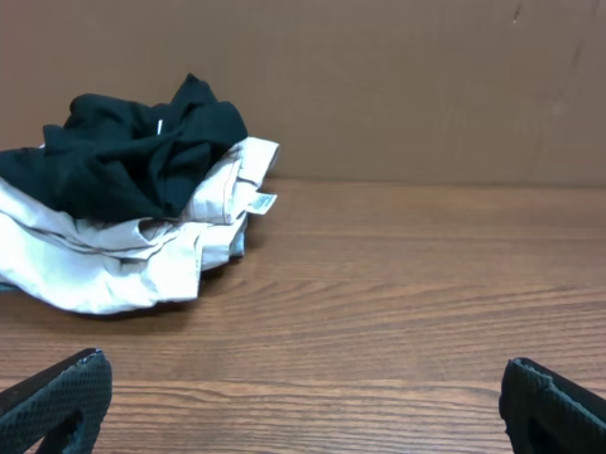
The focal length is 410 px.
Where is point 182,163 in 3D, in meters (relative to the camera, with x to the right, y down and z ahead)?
(-0.105, -0.055, 0.358)

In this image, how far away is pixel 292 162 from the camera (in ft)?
2.012

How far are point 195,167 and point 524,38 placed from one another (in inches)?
17.78

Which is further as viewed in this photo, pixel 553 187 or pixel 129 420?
pixel 553 187

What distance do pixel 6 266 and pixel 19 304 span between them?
0.217 feet

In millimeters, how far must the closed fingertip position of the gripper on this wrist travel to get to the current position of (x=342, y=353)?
244

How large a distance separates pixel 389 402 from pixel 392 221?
274 millimetres

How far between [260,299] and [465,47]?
41.4cm

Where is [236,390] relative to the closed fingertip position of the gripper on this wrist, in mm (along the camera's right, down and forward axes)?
(-48, 83, 198)

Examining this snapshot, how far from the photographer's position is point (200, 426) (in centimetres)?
26.8

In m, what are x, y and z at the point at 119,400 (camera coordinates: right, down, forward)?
(-0.127, 0.120, 0.283)

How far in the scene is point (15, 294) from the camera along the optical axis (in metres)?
0.374

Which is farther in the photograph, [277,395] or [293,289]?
[293,289]

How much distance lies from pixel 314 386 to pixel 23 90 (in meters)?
0.559

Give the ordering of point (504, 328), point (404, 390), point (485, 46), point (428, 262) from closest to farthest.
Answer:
point (404, 390)
point (504, 328)
point (428, 262)
point (485, 46)

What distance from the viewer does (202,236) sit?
1.191ft

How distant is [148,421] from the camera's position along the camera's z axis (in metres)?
0.269

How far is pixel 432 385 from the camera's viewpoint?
0.303 meters

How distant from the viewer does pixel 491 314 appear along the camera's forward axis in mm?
373

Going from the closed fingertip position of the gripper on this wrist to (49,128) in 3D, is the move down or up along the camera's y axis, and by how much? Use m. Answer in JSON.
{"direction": "up", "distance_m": 0.117}

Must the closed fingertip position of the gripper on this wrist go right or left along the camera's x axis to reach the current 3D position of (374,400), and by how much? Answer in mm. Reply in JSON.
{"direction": "right", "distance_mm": 50}

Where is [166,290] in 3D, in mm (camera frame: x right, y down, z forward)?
(-108, 50, 324)

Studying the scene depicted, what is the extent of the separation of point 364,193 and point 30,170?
403 mm

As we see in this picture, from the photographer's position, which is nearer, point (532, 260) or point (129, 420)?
point (129, 420)

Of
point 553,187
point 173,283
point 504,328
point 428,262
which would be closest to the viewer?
point 173,283

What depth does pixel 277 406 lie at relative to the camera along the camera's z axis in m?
0.283

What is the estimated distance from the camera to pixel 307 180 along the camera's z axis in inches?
24.61
